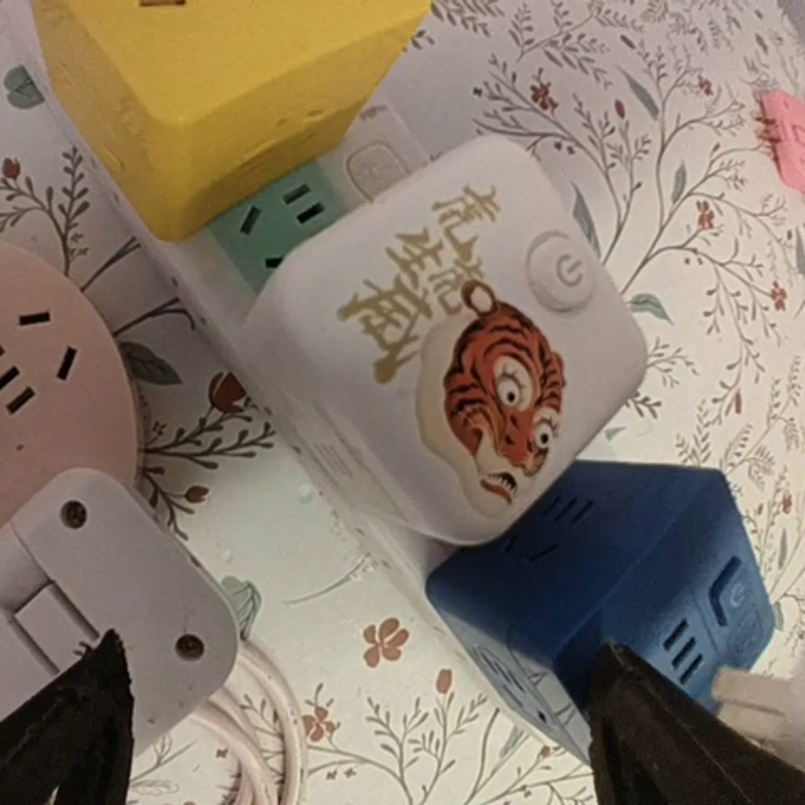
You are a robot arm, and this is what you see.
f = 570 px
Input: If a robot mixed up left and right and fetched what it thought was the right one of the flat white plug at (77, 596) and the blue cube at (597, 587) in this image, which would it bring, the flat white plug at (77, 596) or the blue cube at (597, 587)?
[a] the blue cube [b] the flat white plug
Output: b
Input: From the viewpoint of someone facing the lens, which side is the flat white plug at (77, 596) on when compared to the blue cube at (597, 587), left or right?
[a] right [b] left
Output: a
